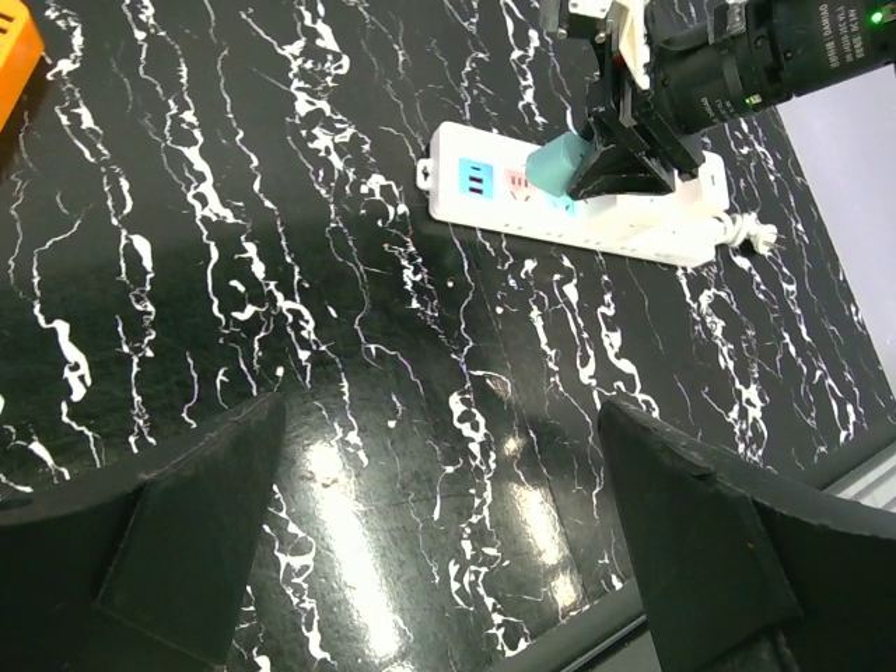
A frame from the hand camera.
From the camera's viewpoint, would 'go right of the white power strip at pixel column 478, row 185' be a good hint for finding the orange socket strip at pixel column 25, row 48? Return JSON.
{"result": "no"}
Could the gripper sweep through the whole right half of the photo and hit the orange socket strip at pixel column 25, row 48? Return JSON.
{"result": "no"}
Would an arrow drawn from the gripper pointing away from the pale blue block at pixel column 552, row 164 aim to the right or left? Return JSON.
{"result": "left"}
